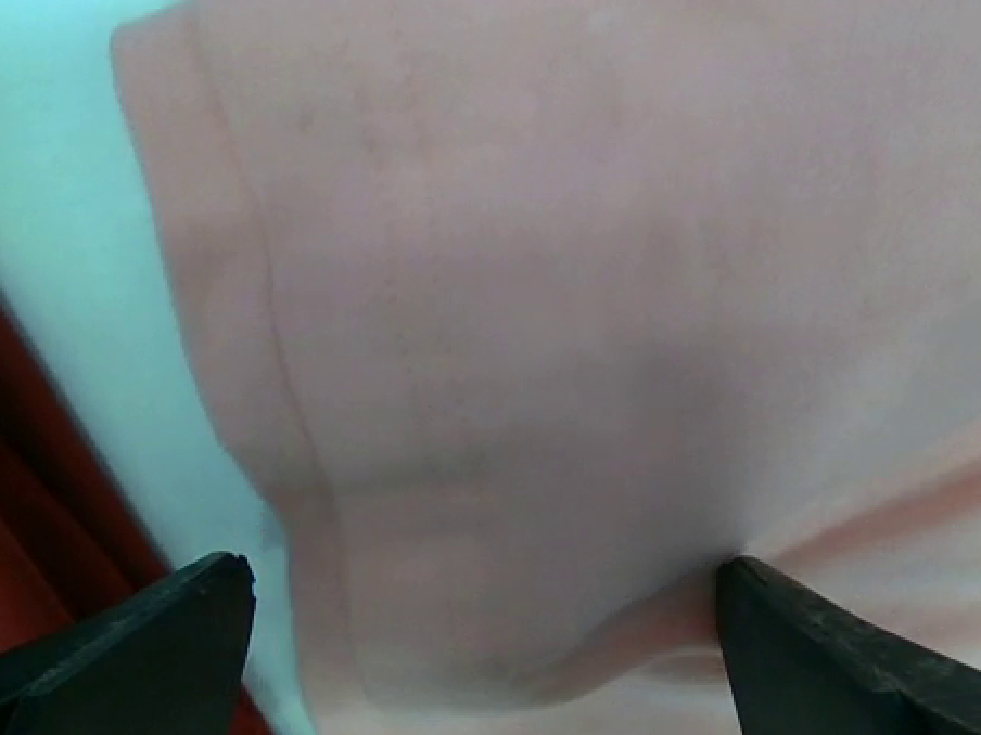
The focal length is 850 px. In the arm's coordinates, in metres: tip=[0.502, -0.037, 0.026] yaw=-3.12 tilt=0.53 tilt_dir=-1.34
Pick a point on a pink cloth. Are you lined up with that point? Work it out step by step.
Pink cloth: pixel (606, 265)
Where the gripper would land: (484, 553)
Gap right in the image ≈ 0.021 m
Gap up in the image ≈ 0.051 m
Image right, in the arm's axes = (cos(yaw), sin(yaw)) = (cos(-3.12), sin(-3.12)) = (-1.000, -0.022)
Image up, in the arm's axes = (-sin(yaw), cos(yaw)) = (0.022, -1.000)
Move = gap right × image right + gap up × image up = 0.021 × (-1.000, -0.022) + 0.051 × (0.022, -1.000) = (-0.020, -0.051) m
Target = tip + move = (0.502, -0.037) + (-0.020, -0.051) = (0.482, -0.088) m
Distance to move = √((-0.020)² + (-0.051)²) = 0.055 m
Lined up (within 0.02 m)? 0.055 ≥ 0.02, so no
